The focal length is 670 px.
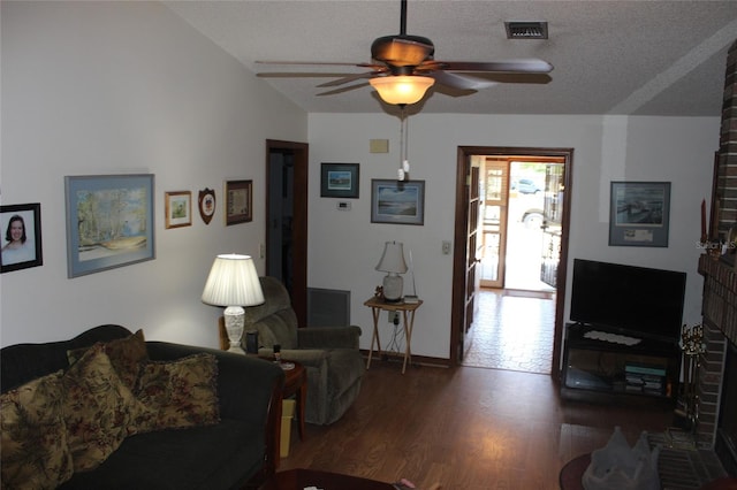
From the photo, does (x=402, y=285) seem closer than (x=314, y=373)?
No

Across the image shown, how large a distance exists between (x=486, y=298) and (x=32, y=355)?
6.95 meters

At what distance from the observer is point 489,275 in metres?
9.91

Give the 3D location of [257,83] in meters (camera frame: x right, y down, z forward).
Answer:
(-0.85, -1.24, 5.12)

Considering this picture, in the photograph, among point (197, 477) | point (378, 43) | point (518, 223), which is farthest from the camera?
point (518, 223)

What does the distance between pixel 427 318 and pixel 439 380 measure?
0.65 meters

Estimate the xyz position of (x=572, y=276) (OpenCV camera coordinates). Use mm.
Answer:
(1740, 270, 5703)

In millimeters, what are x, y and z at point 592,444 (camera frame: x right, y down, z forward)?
(1517, 1354, 4539)

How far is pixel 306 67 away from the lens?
4.94m

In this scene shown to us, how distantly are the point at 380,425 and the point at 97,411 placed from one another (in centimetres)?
225

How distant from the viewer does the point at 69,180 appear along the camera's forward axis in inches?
127

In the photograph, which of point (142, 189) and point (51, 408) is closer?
point (51, 408)

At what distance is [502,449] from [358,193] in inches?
109

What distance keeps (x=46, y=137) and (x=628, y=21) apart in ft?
9.75

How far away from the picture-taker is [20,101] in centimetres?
292

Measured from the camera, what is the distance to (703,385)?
14.4ft

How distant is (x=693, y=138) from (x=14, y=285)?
4962 mm

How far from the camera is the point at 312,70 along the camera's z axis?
4953 millimetres

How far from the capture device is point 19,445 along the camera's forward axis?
8.27ft

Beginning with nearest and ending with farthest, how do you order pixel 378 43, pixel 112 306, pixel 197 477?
pixel 378 43 < pixel 197 477 < pixel 112 306

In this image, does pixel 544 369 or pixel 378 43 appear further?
pixel 544 369

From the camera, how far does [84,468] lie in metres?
2.84

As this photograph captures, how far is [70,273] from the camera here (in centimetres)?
329
